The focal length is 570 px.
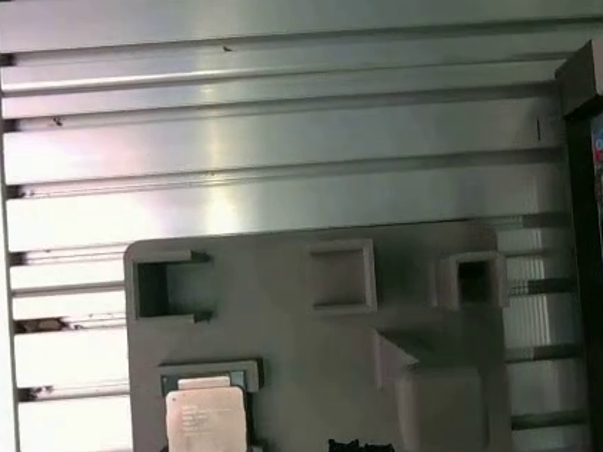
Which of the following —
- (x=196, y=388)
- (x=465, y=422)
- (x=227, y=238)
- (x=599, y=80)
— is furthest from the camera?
(x=227, y=238)

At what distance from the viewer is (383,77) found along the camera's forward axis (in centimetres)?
34.4

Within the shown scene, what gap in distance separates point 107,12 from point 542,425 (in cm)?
35.9

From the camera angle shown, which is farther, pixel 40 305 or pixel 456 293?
pixel 40 305

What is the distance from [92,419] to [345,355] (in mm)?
152

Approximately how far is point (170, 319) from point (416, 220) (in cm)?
15.1

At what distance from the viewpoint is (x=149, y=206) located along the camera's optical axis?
0.338m

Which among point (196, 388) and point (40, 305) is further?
point (40, 305)

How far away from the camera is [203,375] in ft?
1.026

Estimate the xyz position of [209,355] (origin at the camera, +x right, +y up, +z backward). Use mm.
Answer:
(-53, -74, -325)

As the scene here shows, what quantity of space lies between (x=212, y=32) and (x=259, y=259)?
140 mm

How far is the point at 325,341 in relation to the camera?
1.063ft

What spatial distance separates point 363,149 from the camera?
0.339 metres

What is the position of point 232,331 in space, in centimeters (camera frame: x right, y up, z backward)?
(-4.0, -6.1, -32.6)

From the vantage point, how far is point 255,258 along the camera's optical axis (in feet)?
1.081

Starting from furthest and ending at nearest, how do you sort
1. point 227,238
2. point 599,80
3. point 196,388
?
1. point 227,238
2. point 196,388
3. point 599,80

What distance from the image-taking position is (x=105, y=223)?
0.338m

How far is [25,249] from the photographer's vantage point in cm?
33.9

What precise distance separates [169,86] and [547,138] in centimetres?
23.1

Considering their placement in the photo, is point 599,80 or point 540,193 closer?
point 599,80

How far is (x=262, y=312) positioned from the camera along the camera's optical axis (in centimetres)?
32.6

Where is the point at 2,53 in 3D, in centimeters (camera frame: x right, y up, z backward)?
(-17.9, 10.3, -35.0)

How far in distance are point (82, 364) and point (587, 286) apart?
0.296m
